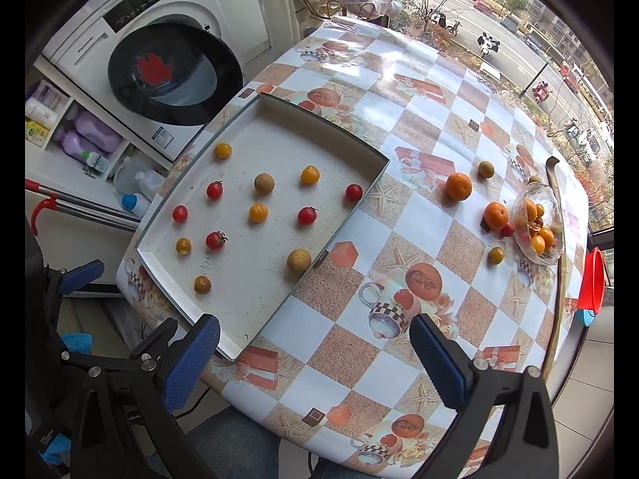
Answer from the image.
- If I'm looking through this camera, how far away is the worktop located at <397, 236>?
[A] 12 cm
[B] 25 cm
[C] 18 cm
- [B] 25 cm
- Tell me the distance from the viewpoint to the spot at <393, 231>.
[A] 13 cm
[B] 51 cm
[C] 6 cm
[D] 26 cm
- [D] 26 cm
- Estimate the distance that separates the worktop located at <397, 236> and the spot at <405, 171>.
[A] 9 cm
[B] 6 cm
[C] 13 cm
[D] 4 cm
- [A] 9 cm
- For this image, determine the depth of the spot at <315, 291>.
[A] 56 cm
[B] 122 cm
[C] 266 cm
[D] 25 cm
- [D] 25 cm
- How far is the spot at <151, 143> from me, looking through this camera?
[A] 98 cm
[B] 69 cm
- [B] 69 cm
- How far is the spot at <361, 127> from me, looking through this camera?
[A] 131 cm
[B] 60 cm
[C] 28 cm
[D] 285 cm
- [C] 28 cm
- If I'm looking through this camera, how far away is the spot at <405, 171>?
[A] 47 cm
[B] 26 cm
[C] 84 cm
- [B] 26 cm
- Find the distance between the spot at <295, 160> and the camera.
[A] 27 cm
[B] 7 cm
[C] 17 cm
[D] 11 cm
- [A] 27 cm
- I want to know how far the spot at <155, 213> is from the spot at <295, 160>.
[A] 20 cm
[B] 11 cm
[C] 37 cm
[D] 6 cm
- [A] 20 cm
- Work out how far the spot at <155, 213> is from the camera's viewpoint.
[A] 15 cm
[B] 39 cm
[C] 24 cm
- [C] 24 cm
